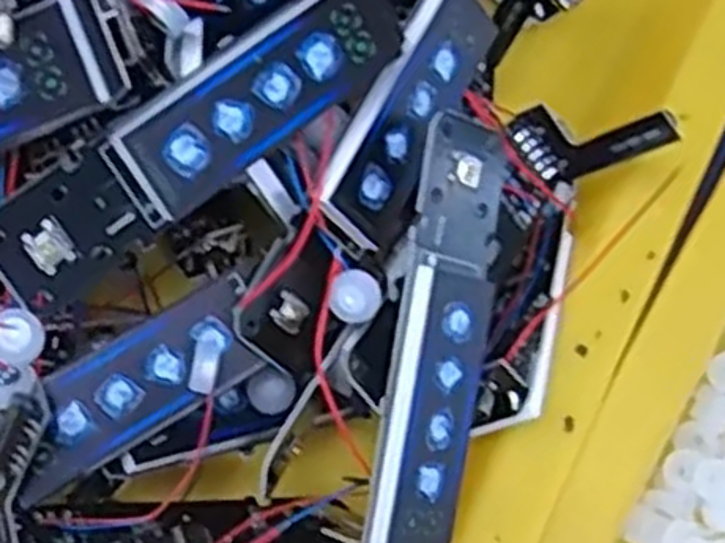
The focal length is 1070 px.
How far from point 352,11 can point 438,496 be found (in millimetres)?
83

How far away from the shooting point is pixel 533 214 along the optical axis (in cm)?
22.3

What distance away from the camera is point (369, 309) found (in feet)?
0.607

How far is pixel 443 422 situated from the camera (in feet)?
0.601

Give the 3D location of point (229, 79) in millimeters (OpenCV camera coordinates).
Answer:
(-21, -31, 171)

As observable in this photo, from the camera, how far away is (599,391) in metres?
0.208

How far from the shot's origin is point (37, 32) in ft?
0.517

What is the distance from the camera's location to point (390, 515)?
176 mm

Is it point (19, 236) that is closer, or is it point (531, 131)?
point (19, 236)

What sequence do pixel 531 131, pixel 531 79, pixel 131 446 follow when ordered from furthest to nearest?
1. pixel 531 79
2. pixel 531 131
3. pixel 131 446

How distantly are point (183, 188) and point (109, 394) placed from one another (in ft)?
0.124

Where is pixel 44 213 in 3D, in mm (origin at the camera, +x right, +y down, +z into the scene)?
(-50, -9, 165)

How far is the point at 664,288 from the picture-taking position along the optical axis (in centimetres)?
21.8

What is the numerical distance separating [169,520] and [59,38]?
0.290 feet

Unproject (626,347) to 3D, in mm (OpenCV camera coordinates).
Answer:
(51, 15, 213)

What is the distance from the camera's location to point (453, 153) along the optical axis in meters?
0.186

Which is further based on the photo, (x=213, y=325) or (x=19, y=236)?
(x=213, y=325)

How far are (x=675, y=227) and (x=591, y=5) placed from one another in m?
0.087

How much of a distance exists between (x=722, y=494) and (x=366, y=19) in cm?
12.3

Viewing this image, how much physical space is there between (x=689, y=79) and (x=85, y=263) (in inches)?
5.56

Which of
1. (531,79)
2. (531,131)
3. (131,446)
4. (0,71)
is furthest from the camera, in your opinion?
(531,79)

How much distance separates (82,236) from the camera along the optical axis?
0.169 metres

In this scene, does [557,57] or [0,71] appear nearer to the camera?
[0,71]
